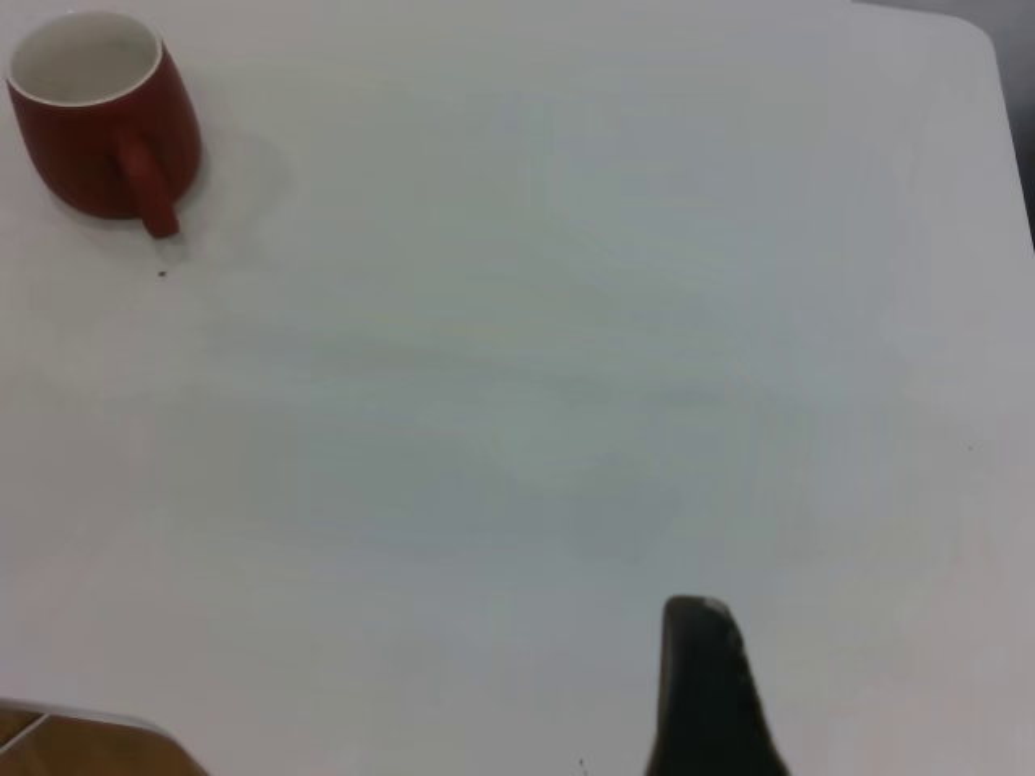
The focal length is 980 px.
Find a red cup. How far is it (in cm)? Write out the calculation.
Location: (94, 88)
Endpoints: (30, 156), (188, 99)
Size in pixels = sqrt((188 - 30)^2 + (156 - 99)^2) = 168 px
True size ≈ 9.0 cm
Distance from the camera = focal length * true size / size in pixels = 980 * 9.0 / 168 = 52.5 cm
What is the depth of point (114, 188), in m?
0.548
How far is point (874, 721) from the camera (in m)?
0.458
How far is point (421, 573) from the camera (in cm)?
48.4
